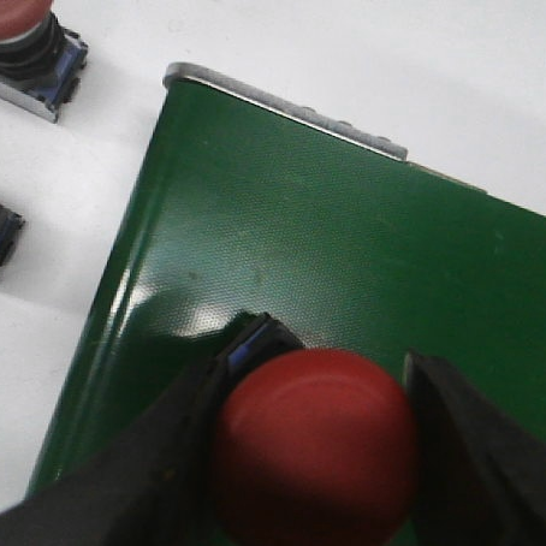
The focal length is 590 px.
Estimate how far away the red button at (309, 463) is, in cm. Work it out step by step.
Physical size ≈ 3.6 cm
Edge pixels: (211, 463), (415, 463)
Size in the image = 415 - 211 = 204 px
Distance = focal length · physical size / size in the image = 590 · 3.6 / 204 = 10.4 cm
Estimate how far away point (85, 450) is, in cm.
16.5
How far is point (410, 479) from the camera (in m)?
0.11
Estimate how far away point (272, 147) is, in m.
0.18
